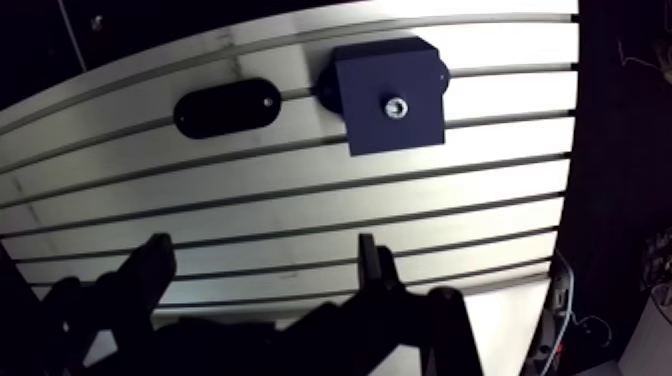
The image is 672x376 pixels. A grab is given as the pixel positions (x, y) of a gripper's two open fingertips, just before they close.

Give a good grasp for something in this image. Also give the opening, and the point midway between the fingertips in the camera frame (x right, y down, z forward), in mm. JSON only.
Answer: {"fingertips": [[331, 103], [445, 88]], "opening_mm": 90, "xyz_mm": [44, -79, 285]}

